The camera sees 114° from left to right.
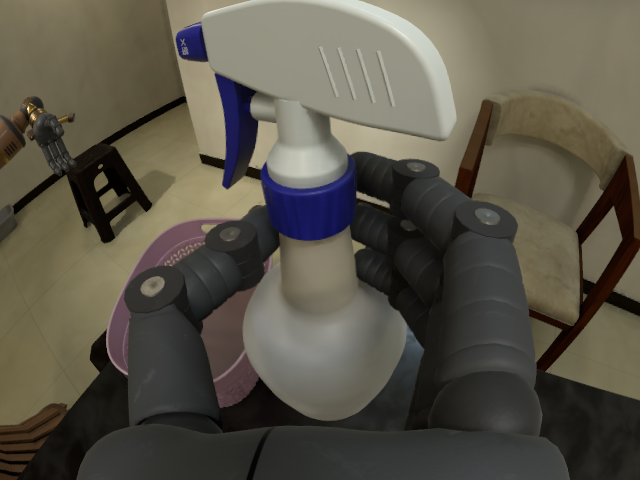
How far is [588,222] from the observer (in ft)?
2.820

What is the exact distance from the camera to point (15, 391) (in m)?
0.944

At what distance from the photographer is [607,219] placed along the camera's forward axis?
98.2 centimetres

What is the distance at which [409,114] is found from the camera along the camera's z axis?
7.0 centimetres

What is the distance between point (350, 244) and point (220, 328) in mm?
339

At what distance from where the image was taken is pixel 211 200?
74.97 inches

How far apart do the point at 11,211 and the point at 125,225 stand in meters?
1.365

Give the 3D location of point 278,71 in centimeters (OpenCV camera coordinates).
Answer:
(-1.1, -4.6, 7.9)

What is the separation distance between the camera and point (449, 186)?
0.291 ft

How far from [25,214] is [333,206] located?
10.721 feet

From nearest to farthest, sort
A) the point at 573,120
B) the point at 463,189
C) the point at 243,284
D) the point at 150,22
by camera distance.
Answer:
the point at 243,284
the point at 463,189
the point at 573,120
the point at 150,22

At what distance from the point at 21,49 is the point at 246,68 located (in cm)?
332.2

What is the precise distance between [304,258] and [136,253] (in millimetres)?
1798

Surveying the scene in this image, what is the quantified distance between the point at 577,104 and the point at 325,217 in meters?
1.264

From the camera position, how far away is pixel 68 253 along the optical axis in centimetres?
162.9

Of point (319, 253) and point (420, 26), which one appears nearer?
point (319, 253)

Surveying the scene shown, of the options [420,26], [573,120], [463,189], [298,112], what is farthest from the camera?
[420,26]

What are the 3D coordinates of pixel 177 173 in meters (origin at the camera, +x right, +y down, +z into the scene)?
(-1.050, -0.490, 2.185)

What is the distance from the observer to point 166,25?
2751mm

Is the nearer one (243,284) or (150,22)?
(243,284)

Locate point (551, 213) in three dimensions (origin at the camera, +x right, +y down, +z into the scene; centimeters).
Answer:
(99.9, -11.4, 114.0)

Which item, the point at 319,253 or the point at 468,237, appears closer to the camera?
the point at 468,237

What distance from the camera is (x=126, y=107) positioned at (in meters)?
2.801
